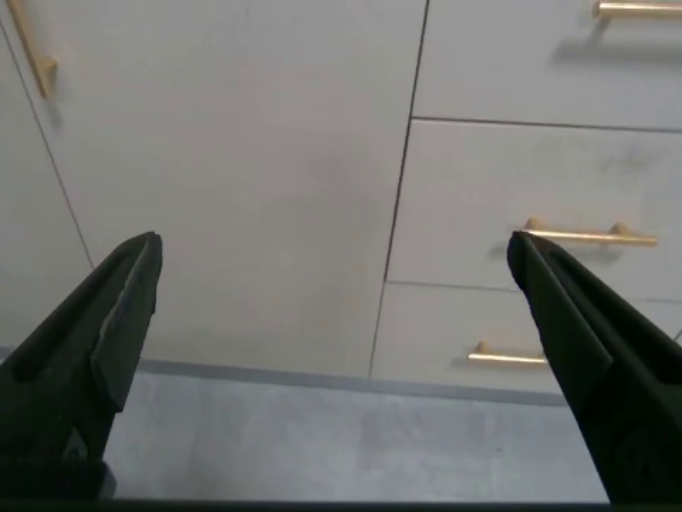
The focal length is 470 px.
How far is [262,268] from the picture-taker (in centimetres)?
59.8

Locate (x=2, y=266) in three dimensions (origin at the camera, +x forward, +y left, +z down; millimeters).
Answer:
(645, 496, 16)

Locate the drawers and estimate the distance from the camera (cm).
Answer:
(561, 199), 52.0 cm

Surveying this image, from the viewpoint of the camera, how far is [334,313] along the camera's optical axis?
65.0 centimetres

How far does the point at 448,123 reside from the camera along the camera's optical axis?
461 mm

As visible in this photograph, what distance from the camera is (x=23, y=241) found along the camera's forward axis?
1.985 feet

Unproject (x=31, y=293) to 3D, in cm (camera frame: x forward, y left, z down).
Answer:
(68.3, 47.6, 5.8)

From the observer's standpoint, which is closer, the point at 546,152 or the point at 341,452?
the point at 546,152

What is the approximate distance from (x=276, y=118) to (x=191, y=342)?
418 millimetres

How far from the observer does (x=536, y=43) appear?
0.412 meters

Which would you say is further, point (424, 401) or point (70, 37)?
point (424, 401)

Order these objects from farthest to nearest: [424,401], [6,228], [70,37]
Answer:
[424,401] → [6,228] → [70,37]

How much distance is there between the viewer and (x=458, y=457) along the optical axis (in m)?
0.750

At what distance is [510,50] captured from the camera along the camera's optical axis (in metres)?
0.415

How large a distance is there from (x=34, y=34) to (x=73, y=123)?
0.088m

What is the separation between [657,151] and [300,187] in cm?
35.7

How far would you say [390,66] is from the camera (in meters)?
0.423

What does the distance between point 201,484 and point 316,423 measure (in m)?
0.201
